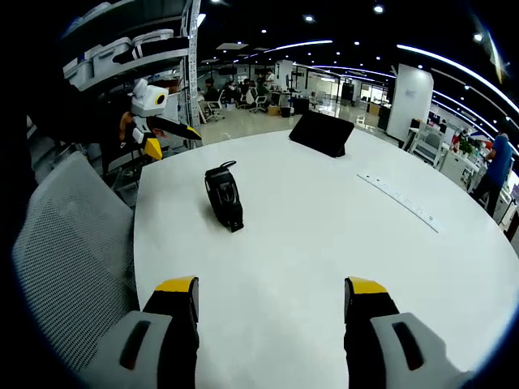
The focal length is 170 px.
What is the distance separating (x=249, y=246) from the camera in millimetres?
267

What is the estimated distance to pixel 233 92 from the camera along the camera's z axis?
460.5cm

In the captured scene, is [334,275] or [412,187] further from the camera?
[412,187]

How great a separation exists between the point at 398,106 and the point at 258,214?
18.732 feet

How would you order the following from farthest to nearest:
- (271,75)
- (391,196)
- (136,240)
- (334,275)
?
(271,75) > (391,196) > (136,240) > (334,275)

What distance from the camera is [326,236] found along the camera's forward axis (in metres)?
0.28

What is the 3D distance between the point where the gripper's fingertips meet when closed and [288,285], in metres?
0.11

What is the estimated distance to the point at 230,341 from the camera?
14.9cm

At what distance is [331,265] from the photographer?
0.770 feet

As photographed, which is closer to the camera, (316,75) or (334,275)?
(334,275)

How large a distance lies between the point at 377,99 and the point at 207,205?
6518 mm

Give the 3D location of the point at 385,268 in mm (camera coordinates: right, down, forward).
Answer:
(198, 115, 217)

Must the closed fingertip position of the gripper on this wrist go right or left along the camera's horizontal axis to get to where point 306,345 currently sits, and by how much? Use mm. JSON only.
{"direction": "right", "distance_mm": 43}

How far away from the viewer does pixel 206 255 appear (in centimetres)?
24.8

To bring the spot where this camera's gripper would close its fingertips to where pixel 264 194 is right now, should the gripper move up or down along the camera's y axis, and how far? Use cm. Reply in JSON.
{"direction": "up", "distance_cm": 7.2}

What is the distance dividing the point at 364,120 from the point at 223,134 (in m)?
4.51

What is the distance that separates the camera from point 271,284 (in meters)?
0.21

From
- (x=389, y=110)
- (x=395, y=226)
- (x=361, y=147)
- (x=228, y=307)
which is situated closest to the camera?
(x=228, y=307)

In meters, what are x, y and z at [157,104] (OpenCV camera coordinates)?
(-0.238, -0.207, 0.281)

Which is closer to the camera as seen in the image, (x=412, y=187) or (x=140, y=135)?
(x=140, y=135)

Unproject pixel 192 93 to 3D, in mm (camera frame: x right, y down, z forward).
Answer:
(-445, -640, 834)

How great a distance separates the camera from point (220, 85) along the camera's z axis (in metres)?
4.82

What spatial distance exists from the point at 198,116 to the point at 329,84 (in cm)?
578.1

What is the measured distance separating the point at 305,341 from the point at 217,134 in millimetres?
3385

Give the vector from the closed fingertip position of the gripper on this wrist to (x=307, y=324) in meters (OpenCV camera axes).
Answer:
(0.047, 0.092, 0.042)

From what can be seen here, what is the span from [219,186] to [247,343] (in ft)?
0.76

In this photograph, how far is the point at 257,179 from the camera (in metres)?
0.42
